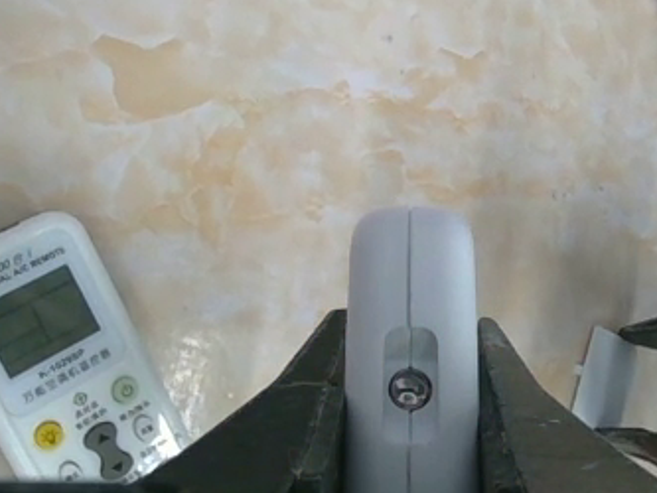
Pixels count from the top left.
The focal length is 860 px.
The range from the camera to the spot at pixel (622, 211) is 436 mm.
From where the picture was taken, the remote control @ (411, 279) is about 111 mm away.
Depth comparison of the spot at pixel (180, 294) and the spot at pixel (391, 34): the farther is the spot at pixel (391, 34).
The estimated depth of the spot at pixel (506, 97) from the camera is 393 mm.
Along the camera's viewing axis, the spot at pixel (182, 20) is 308 mm out.
